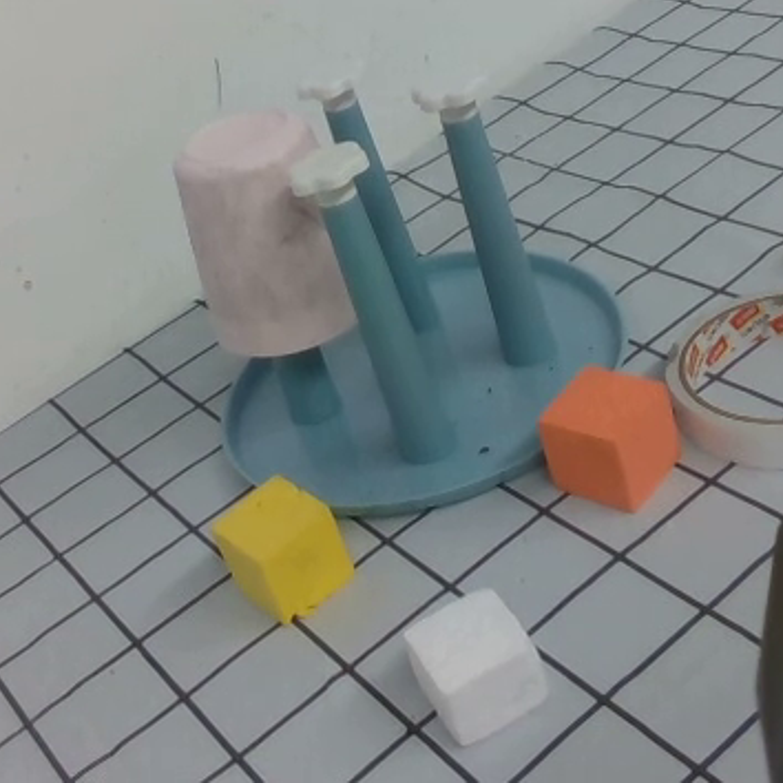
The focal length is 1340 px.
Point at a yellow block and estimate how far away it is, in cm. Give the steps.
Pixel: (282, 545)
Edge pixels: (242, 501), (327, 597)
Span in pixels = √((327 − 242)² + (597 − 501)²) = 128 px
Real span ≈ 4.8 cm
Distance from the camera = focal length × real span ÷ span in pixels = 1340 × 4.8 ÷ 128 = 50.2 cm
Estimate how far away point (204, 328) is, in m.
0.749
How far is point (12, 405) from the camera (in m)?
0.726
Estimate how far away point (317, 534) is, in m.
0.500
